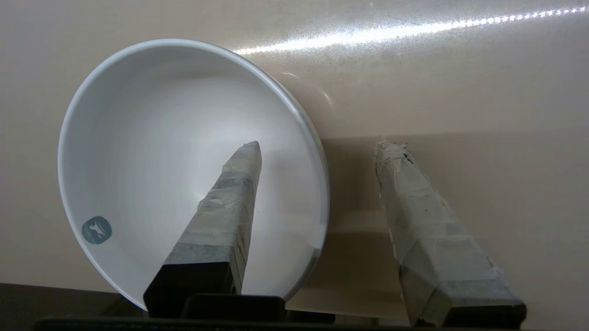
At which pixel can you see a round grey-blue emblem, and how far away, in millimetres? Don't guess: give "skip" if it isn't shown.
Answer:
(97,230), 127 millimetres
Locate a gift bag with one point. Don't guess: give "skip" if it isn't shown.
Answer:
skip
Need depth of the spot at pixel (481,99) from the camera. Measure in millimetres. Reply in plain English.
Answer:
The spot at pixel (481,99) sits 141 millimetres from the camera.
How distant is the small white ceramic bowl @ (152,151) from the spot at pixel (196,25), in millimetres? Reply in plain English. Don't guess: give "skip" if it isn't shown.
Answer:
Between the spot at pixel (196,25) and the small white ceramic bowl @ (152,151), the distance is 75 millimetres.
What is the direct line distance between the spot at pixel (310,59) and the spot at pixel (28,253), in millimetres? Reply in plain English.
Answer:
The straight-line distance between the spot at pixel (310,59) and the spot at pixel (28,253) is 260 millimetres.
